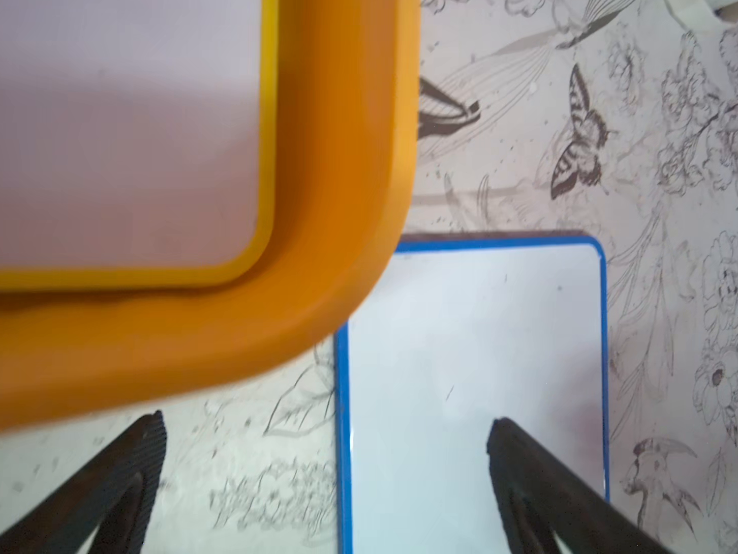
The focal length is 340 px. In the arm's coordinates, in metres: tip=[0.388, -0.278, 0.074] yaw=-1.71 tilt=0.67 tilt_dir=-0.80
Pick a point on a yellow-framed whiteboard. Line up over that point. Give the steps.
Yellow-framed whiteboard: at (68, 101)
Where the gripper would land: (271, 374)
Error right in the image ≈ -0.072 m
Error up in the image ≈ 0.097 m
Image right, in the arm's axes = (cos(yaw), sin(yaw)) = (cos(-1.71), sin(-1.71)) = (-0.139, -0.990)
Image up, in the arm's axes = (-sin(yaw), cos(yaw)) = (0.990, -0.139)
Move = error right × image right + error up × image up = -0.072 × (-0.139, -0.990) + 0.097 × (0.990, -0.139) = (0.106, 0.058) m
New position = tip + move = (0.388, -0.278) + (0.106, 0.058) = (0.494, -0.220) m
Length of the move = √(0.106² + 0.058²) = 0.121 m
Lined up to begin with (within 0.02 m)? 0.121 ≥ 0.02, so no
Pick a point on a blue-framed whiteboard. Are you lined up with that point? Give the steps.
Blue-framed whiteboard: at (474, 340)
Where the gripper would land: (271, 374)
Error right in the image ≈ 0.119 m
Error up in the image ≈ 0.002 m
Image right, in the arm's axes = (cos(yaw), sin(yaw)) = (cos(-1.71), sin(-1.71)) = (-0.139, -0.990)
Image up, in the arm's axes = (-sin(yaw), cos(yaw)) = (0.990, -0.139)
Move = error right × image right + error up × image up = 0.119 × (-0.139, -0.990) + 0.002 × (0.990, -0.139) = (-0.015, -0.118) m
New position = tip + move = (0.388, -0.278) + (-0.015, -0.118) = (0.373, -0.396) m
Length of the move = √((-0.015)² + (-0.118)²) = 0.119 m
Lined up (within 0.02 m)? 0.119 ≥ 0.02, so no
